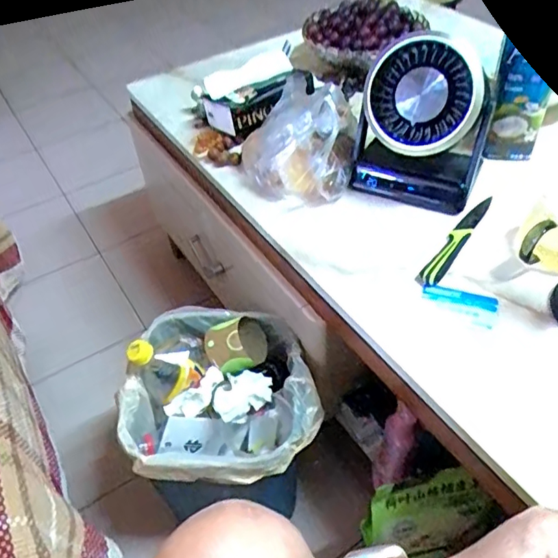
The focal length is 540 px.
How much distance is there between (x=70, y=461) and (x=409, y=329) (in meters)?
0.657

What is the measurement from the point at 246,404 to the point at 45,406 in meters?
0.629

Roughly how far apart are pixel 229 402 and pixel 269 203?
0.902ft

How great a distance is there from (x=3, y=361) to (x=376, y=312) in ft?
1.764

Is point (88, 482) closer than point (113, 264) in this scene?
Yes

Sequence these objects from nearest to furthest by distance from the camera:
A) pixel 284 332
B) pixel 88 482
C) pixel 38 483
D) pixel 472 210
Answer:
pixel 38 483 < pixel 472 210 < pixel 284 332 < pixel 88 482

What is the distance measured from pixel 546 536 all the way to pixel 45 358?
1.036 metres

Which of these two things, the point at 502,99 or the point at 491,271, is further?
the point at 502,99

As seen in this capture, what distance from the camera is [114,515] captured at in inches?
36.86

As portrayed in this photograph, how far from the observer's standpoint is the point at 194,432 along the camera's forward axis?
0.691 m

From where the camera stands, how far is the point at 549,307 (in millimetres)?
604

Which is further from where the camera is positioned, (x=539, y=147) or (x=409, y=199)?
(x=539, y=147)

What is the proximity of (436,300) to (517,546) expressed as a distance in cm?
36.2

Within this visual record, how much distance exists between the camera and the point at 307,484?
0.996m

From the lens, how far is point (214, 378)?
73.6 cm

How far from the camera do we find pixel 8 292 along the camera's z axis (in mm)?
1261

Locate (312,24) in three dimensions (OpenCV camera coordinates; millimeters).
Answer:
(63, -484, 1019)

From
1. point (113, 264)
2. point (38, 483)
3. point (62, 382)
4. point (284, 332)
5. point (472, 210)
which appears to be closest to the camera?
point (38, 483)

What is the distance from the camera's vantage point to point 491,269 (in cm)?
64.1

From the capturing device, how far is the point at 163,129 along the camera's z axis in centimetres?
94.9

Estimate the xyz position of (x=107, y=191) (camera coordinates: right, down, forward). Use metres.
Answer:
(-0.497, -0.254, 1.557)

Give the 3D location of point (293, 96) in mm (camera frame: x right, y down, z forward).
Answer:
(20, -246, 722)

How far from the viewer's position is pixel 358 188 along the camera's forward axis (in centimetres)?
75.5
